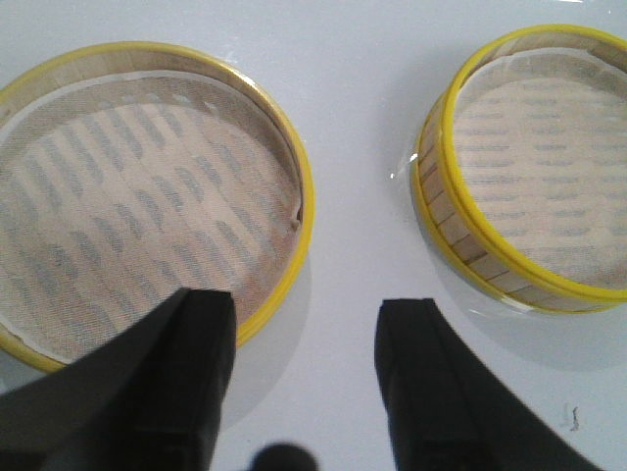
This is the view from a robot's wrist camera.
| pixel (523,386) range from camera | 0.355 meters |
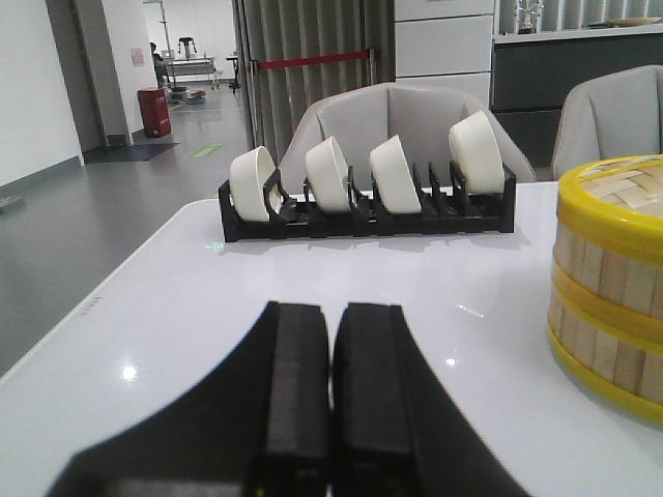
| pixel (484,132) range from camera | 0.679 meters |
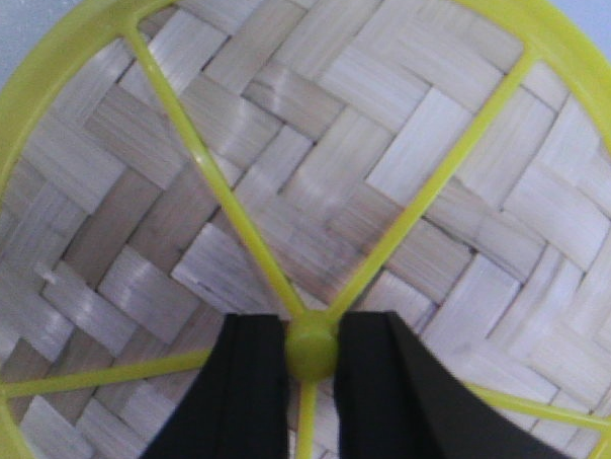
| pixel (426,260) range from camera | 0.131 meters |
